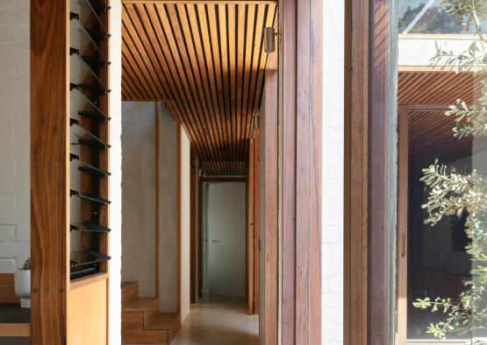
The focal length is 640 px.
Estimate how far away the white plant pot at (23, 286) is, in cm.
227.0
